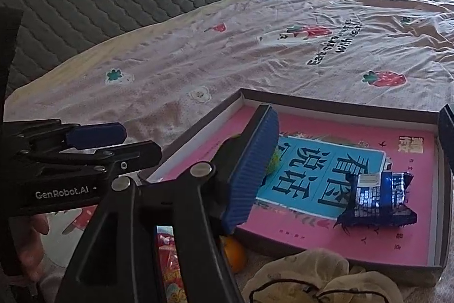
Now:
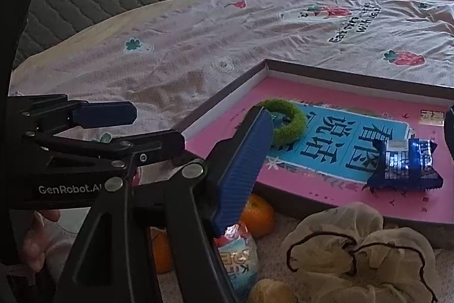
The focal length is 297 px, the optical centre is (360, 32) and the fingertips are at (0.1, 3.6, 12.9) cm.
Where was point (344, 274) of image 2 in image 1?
out of view
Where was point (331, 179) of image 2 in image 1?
[302, 216]
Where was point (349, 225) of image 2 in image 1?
[310, 271]
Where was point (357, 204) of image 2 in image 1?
[320, 250]
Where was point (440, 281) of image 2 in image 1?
out of view
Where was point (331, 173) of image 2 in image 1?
[302, 210]
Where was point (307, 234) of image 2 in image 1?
[266, 281]
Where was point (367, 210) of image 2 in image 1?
[330, 256]
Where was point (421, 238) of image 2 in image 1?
[388, 282]
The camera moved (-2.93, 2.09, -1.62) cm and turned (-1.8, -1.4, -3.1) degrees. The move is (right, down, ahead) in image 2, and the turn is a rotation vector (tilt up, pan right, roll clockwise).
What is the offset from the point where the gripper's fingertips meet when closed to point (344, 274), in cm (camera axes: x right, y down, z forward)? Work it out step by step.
Match in image 1: out of view, so can't triangulate
Depth: about 15.1 cm
Right of the camera: about -1.1 cm
Down from the camera: about 16.4 cm
From the fingertips = (right, down, depth) - fingertips = (-1.1, 16.4, 15.1) - (0.1, 3.6, 12.9) = (-1.2, 12.8, 2.2) cm
Between the fingers? no
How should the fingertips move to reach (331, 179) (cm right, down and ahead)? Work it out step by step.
Match in image 1: (302, 216)
Lens distortion: too large to triangulate
Depth: about 26.1 cm
Right of the camera: about -2.8 cm
Down from the camera: about 14.2 cm
From the fingertips = (right, down, depth) - fingertips = (-2.8, 14.2, 26.1) - (0.1, 3.6, 12.9) = (-2.9, 10.6, 13.2) cm
Between the fingers? no
